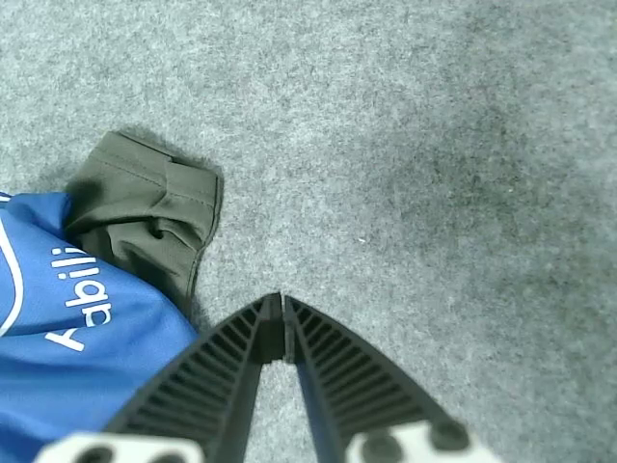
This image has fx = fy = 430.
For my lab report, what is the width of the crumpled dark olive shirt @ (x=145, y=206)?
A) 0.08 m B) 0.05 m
A) 0.08 m
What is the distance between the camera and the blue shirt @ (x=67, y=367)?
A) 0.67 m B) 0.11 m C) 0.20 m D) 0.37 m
C) 0.20 m
